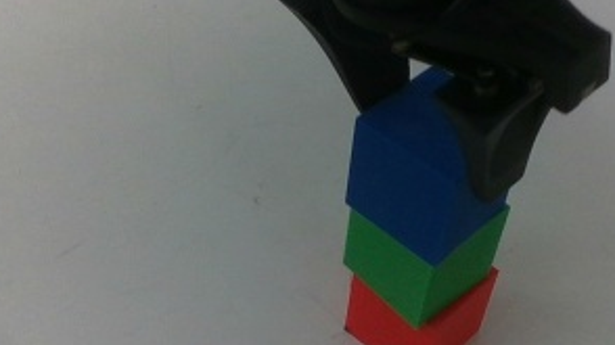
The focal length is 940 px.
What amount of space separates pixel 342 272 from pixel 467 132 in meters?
0.211

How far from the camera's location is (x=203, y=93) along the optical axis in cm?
58.4

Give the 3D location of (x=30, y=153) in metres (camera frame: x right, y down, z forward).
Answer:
(-0.155, -0.010, 0.537)

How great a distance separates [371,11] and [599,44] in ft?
0.226

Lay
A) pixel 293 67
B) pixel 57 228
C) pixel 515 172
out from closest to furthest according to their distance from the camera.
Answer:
1. pixel 515 172
2. pixel 57 228
3. pixel 293 67

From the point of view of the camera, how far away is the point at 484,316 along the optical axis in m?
0.465

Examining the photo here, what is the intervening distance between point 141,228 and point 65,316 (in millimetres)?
65

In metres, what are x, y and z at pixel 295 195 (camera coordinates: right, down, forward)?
(-0.006, 0.013, 0.531)

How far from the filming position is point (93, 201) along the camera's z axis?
51.6 centimetres

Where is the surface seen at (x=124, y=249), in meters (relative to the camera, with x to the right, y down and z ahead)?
(-0.095, 0.040, 0.494)

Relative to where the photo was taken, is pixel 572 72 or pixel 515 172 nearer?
pixel 572 72

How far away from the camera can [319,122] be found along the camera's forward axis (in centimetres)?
57.6

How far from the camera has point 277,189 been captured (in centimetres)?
53.4

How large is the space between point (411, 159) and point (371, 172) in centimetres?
2.6

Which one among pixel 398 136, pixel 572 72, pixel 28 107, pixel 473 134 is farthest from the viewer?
pixel 28 107

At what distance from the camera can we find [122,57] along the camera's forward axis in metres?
0.599

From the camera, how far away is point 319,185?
1.770ft

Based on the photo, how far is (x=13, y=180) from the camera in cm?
52.1

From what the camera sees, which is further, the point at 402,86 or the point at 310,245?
the point at 310,245

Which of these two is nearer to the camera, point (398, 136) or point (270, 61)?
point (398, 136)

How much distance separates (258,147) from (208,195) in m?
0.048

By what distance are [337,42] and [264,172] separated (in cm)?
21.5

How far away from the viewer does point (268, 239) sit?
0.507 metres
